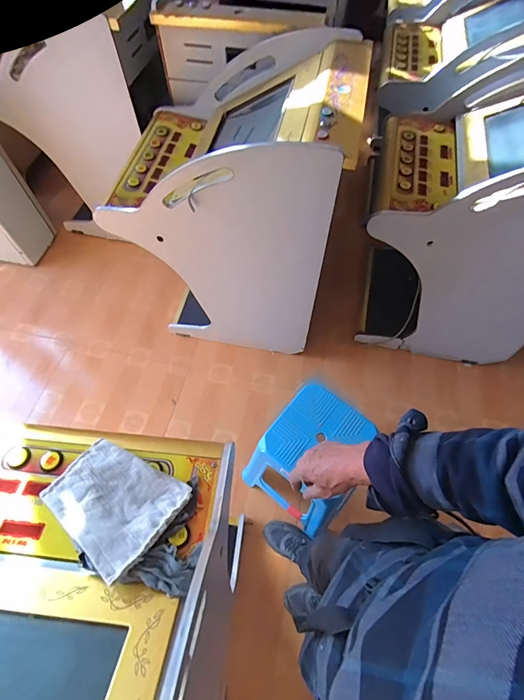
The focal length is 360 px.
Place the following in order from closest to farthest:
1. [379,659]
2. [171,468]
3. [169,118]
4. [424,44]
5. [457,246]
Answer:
[379,659] → [171,468] → [457,246] → [169,118] → [424,44]

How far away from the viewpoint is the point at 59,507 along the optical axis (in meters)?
0.68

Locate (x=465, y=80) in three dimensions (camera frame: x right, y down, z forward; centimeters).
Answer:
(81.6, -107.9, 144.0)

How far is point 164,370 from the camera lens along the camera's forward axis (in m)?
1.69

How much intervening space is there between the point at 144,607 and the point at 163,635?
0.178 feet

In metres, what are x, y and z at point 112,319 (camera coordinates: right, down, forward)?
(-0.764, -0.153, 1.836)

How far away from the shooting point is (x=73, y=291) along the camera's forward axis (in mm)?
1944

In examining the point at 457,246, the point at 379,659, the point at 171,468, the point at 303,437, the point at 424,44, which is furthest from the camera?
the point at 424,44

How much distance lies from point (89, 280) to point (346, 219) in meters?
1.57

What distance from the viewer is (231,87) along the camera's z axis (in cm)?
128.2

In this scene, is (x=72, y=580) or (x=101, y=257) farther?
(x=101, y=257)

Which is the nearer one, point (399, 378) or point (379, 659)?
point (379, 659)

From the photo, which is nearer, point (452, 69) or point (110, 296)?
point (452, 69)

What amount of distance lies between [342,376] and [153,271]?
112.2 centimetres

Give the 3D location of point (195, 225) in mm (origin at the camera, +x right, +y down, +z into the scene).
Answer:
(-214, -402, 1160)

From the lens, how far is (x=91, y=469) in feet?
2.37

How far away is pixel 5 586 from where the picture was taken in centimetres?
59.5

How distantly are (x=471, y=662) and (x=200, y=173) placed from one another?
1.09 metres

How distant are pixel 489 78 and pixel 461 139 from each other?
24.8 centimetres

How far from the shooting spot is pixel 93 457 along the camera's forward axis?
0.74m

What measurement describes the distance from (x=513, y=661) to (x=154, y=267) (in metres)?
1.97

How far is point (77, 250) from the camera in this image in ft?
6.86

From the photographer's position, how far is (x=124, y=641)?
53.6 cm
